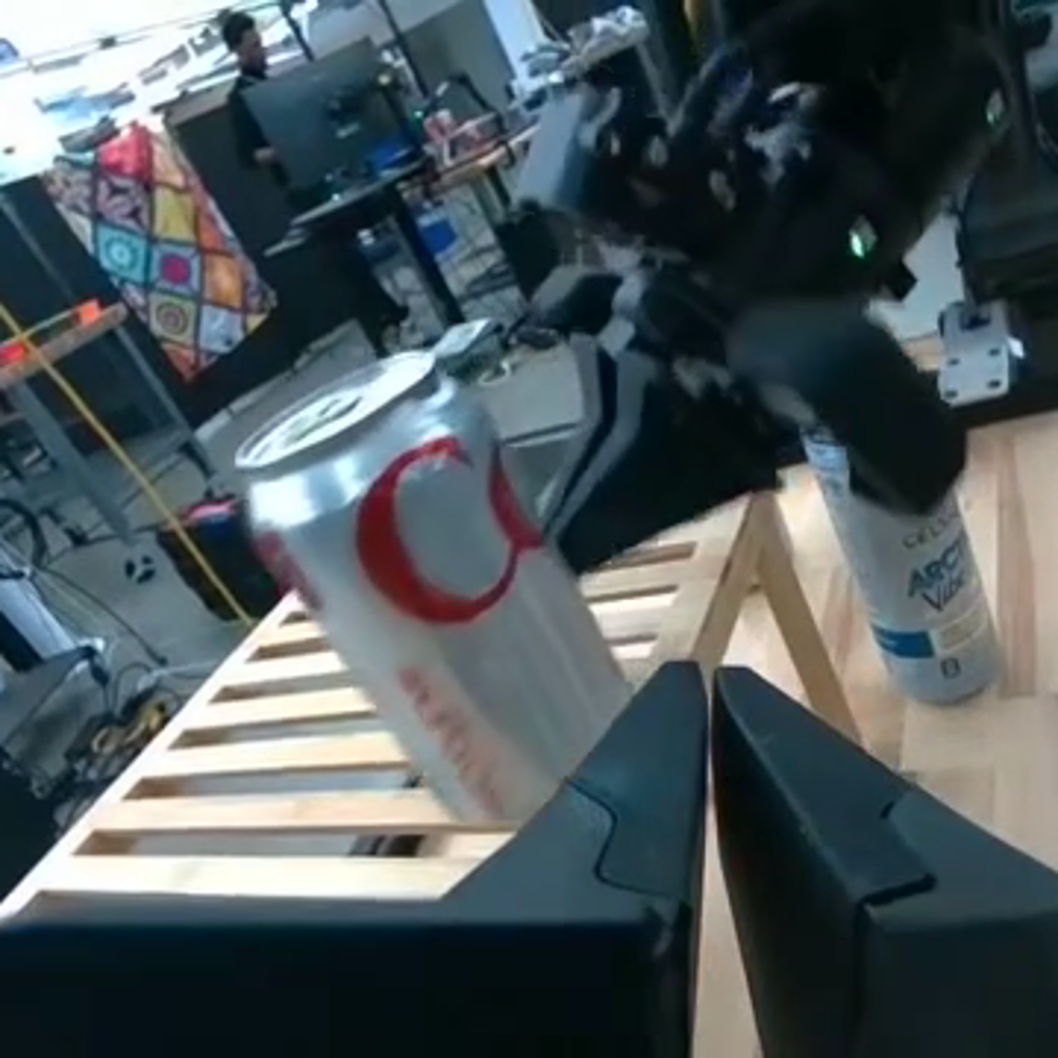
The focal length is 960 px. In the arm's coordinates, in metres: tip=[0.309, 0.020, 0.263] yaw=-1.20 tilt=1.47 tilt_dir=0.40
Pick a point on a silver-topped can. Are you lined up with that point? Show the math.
Silver-topped can: pixel (407, 548)
Where the gripper would land if it went straight down: below the picture
Gap right in the picture ≈ -0.062 m
Gap up in the picture ≈ 0.093 m
Picture right, in the arm's axes = (cos(yaw), sin(yaw)) = (cos(-1.20), sin(-1.20)) = (0.362, -0.932)
Picture up, in the arm's axes = (-sin(yaw), cos(yaw)) = (0.932, 0.362)
Move = gap right * picture right + gap up * picture up = -0.062 * (0.362, -0.932) + 0.093 * (0.932, 0.362) = (0.064, 0.091) m
New position = tip + move = (0.309, 0.020) + (0.064, 0.091) = (0.373, 0.111) m
Length of the move = sqrt(0.064^2 + 0.091^2) = 0.111 m
Lined up (within 0.02 m)? 0.111 >= 0.02, so no
